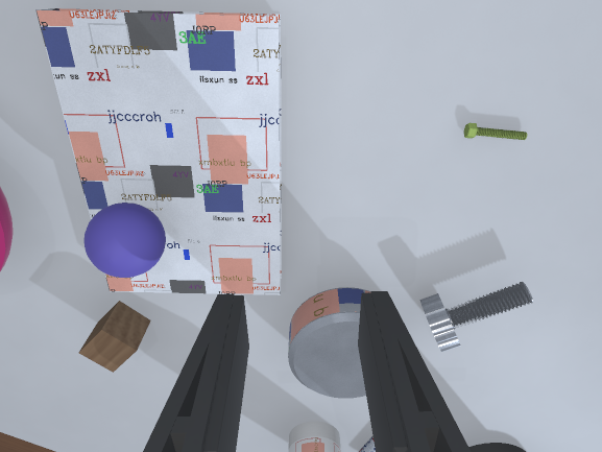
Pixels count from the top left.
<question>Report the point-to-point distance between the ball at <124, 240> and the book at <178, 136>. Measure in m. Just the number.</question>
<answer>0.063</answer>
<question>Report the point-to-point distance between the block at <116, 336> and the can at <328, 343>. Measure in m. Just the number.</question>
<answer>0.148</answer>
<question>Report the point-to-point distance between the bolt at <495, 133> and the battery at <366, 450>. Measure in m. Just the number.</question>
<answer>0.307</answer>
<question>Report the point-to-point distance between the surface at <371, 132> and the surface at <410, 13>. Measure in m. Just the number.</question>
<answer>0.065</answer>
